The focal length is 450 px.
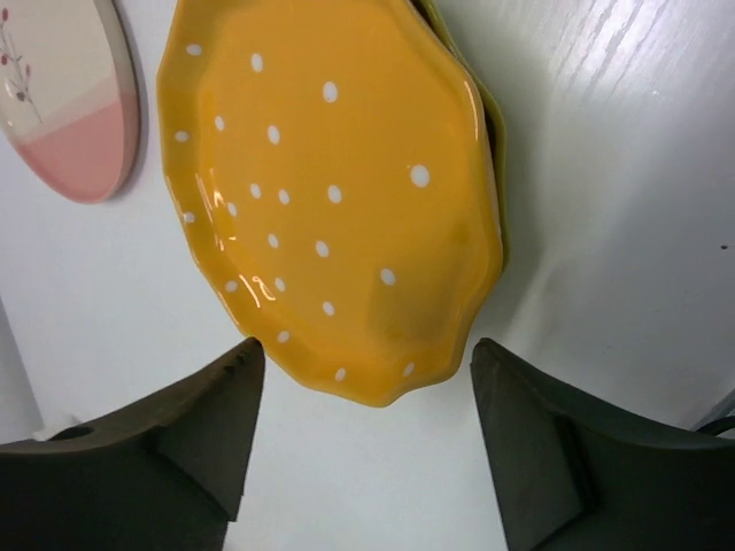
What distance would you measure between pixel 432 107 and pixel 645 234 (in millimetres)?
87

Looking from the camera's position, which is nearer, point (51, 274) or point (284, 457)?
point (284, 457)

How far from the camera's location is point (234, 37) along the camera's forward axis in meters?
0.19

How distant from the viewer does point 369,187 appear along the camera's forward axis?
0.18 m

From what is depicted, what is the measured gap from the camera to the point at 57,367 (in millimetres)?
586

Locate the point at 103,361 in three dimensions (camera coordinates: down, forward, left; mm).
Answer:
(89, 486, 292)

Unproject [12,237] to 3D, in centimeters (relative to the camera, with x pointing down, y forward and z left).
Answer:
(-4.5, 48.6, 39.3)

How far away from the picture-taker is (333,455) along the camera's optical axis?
31.9 centimetres

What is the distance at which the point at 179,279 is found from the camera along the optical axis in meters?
0.34

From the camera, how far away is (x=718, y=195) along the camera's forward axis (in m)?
0.14

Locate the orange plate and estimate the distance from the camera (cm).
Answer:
[333,195], 19.1 cm

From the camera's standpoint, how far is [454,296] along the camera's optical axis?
175mm

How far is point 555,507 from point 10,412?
92.7 cm

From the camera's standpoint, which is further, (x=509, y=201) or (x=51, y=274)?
(x=51, y=274)

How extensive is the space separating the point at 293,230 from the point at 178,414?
0.467 feet

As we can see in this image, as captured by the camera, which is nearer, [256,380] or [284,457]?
[256,380]

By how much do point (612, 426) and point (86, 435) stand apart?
8.7cm

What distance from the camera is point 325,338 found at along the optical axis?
0.774 ft
